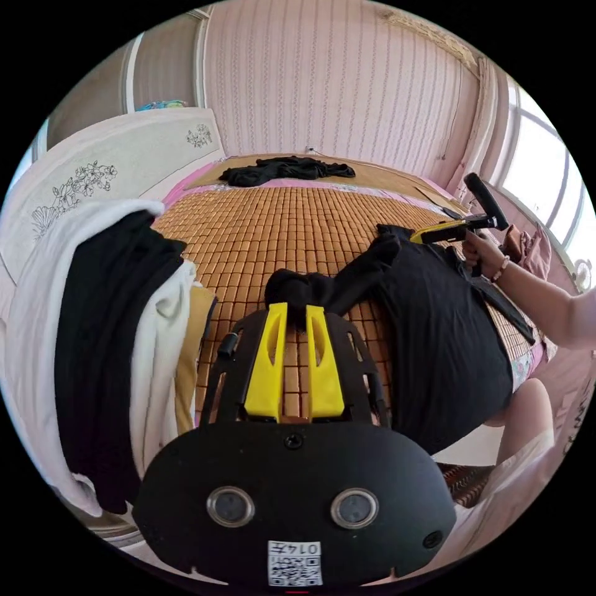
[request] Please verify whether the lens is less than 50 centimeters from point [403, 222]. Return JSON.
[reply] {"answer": false}
